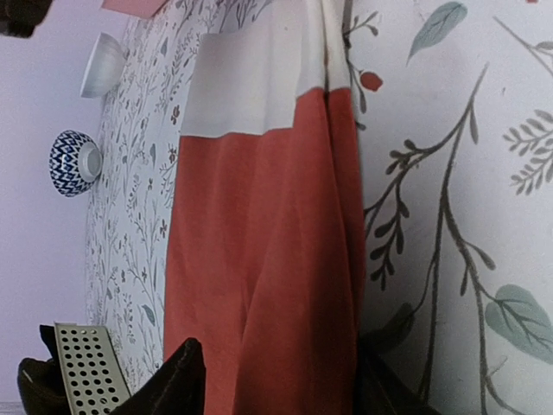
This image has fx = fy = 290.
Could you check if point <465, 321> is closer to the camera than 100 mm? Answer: Yes.
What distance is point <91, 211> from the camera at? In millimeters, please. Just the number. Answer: 504
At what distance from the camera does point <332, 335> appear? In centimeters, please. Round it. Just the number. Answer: 8
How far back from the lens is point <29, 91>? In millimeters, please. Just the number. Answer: 423
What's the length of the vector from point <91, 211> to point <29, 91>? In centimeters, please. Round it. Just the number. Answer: 29
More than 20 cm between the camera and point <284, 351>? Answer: No.
